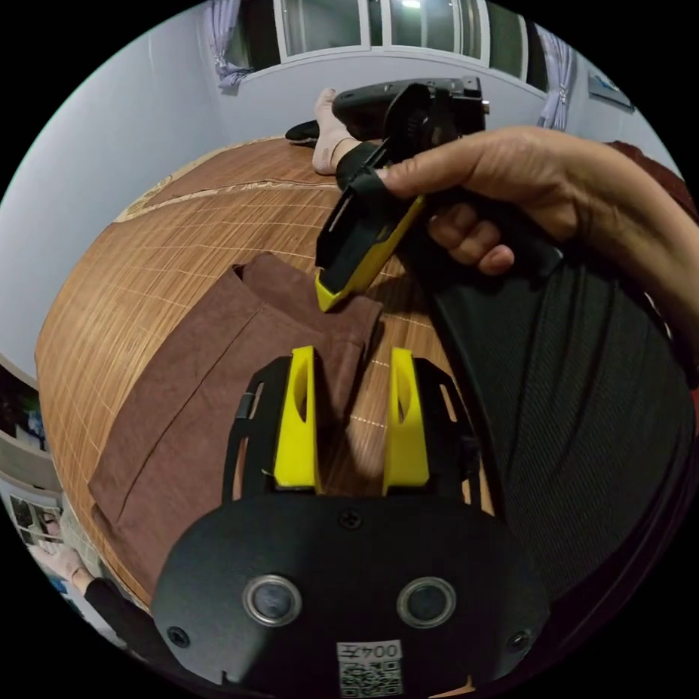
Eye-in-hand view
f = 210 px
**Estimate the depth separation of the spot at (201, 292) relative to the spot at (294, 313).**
4.5 cm

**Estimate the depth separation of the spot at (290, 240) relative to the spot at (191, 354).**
10.3 cm

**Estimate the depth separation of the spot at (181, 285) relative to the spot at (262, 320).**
6.3 cm

